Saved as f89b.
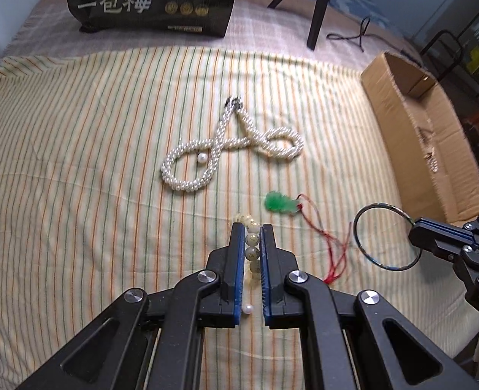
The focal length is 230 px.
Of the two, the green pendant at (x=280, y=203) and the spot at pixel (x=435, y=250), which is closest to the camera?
The spot at pixel (x=435, y=250)
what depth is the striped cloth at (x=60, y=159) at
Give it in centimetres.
17.0 cm
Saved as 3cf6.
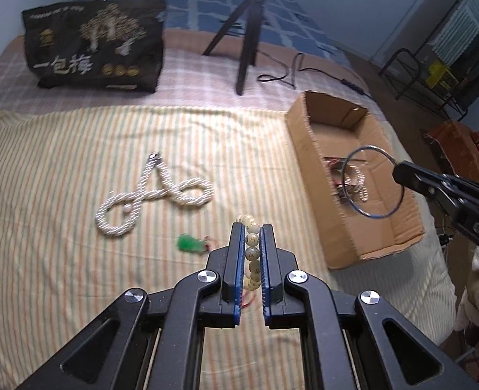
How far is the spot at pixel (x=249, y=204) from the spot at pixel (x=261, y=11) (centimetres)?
30.1 cm
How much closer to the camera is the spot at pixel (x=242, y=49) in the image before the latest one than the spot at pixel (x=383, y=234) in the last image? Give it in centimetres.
5.7 cm
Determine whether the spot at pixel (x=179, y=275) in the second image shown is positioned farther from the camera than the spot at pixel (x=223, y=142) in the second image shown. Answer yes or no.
No
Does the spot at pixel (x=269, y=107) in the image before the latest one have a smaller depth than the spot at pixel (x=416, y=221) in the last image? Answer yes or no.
Yes
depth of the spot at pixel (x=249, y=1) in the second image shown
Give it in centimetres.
27.6 cm
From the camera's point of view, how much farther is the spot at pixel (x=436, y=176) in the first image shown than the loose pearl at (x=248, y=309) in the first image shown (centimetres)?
9.5 cm
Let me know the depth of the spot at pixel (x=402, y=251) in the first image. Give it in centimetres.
21.8 cm
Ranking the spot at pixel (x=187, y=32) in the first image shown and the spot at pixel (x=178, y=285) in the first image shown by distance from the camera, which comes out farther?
The spot at pixel (x=187, y=32) in the first image shown
